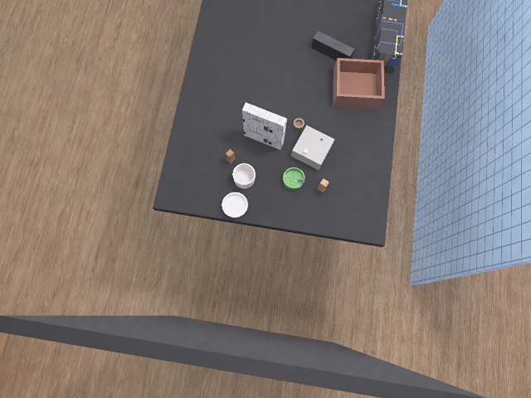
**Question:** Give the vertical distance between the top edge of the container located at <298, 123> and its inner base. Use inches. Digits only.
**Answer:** 0.5

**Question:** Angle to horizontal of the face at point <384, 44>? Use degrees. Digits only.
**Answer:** 1

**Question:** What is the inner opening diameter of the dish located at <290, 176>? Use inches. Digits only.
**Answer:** 2.1

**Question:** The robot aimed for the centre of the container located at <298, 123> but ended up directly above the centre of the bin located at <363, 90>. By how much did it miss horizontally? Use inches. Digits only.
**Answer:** 7.9

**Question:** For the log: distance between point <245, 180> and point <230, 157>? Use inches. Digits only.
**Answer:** 3.0

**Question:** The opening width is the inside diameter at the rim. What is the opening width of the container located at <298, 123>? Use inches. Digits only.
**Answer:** 0.8

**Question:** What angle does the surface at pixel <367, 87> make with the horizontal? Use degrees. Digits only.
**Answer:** 0

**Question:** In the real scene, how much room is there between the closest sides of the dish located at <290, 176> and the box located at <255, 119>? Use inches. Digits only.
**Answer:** 2.5

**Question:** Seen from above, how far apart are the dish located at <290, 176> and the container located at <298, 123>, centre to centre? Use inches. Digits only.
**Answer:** 6.4

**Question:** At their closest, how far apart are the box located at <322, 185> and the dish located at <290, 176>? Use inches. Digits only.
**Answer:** 1.6

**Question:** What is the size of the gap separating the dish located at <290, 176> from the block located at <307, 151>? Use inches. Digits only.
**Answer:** 1.2

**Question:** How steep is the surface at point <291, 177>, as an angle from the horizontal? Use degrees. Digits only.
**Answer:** 1

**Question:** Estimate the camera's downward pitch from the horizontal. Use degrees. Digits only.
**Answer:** 75

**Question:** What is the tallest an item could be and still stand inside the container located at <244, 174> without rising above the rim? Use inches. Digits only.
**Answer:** 1.5

